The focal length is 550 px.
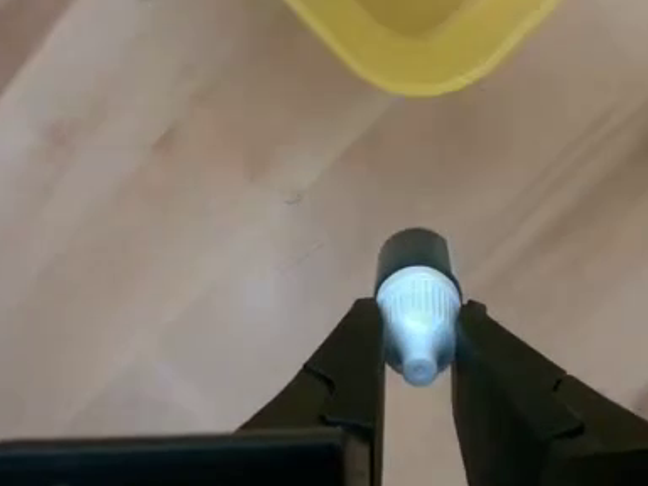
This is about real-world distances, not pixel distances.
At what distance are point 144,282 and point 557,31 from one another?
0.522 ft

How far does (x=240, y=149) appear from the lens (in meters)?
0.18

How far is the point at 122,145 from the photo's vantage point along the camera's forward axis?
0.600 feet

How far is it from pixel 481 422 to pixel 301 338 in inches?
4.84

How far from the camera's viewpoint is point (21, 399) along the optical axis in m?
0.22

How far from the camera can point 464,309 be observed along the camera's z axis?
9.9cm

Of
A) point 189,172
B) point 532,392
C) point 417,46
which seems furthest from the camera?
point 189,172

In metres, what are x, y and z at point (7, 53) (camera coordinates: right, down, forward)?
(-0.097, -0.058, 0.178)

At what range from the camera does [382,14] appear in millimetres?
158

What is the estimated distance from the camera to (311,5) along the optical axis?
0.377 feet

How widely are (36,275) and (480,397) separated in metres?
0.18

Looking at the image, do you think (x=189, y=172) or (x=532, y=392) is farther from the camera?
(x=189, y=172)

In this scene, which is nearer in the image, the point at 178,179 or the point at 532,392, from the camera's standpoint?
the point at 532,392

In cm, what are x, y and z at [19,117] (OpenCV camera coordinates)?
(-9.6, -4.0, 18.4)

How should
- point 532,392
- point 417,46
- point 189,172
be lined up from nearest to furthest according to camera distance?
point 532,392 → point 417,46 → point 189,172

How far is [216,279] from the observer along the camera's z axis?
19.5 cm

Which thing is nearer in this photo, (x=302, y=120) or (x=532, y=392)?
(x=532, y=392)

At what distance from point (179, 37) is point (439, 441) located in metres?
0.17

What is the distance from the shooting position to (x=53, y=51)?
17.5cm

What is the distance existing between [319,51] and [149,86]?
0.05 meters

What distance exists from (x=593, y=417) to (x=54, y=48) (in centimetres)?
18.0

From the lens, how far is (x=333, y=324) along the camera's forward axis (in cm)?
19.5

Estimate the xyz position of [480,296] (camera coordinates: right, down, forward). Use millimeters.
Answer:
(54, 18, 184)
